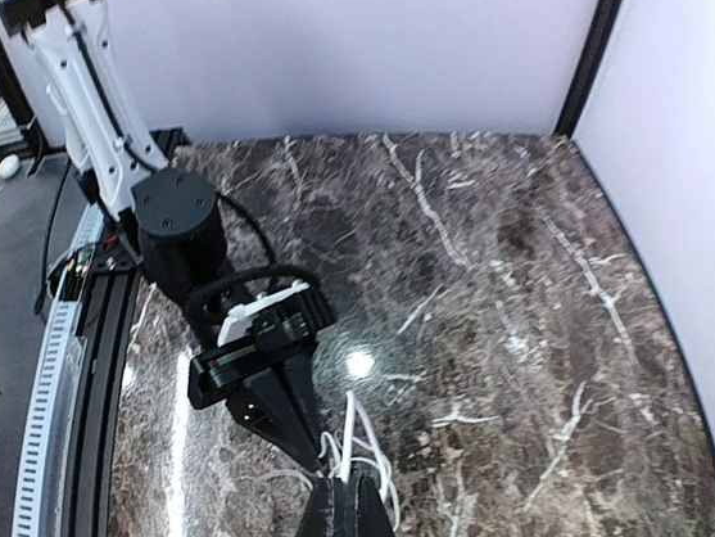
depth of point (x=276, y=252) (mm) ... 555
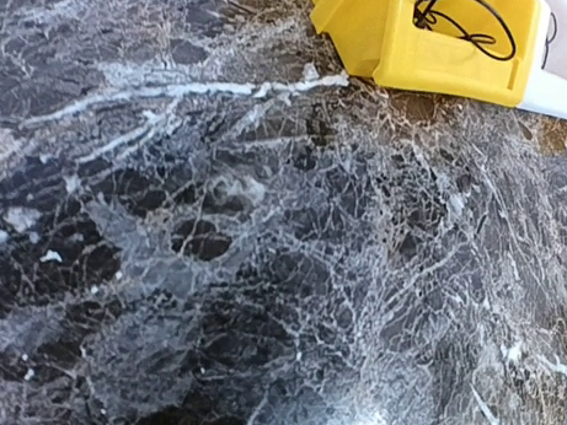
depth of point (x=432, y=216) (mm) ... 188
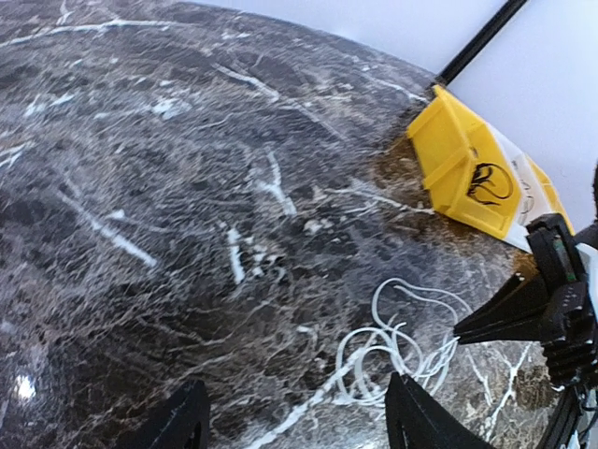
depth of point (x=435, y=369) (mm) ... 234
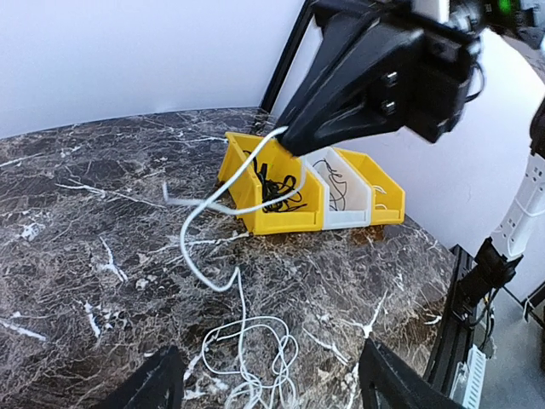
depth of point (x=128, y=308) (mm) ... 263
